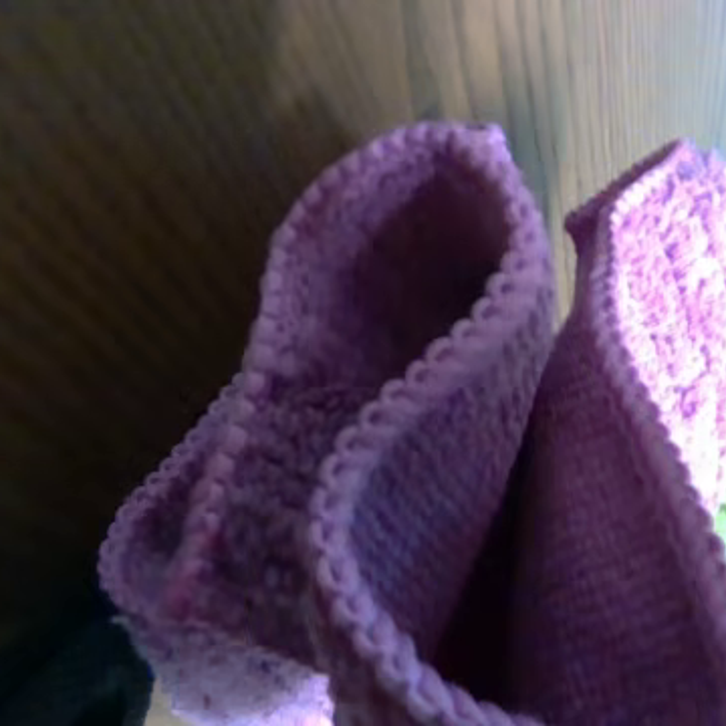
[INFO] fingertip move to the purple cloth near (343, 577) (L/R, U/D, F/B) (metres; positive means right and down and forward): -0.002, -0.032, -0.029
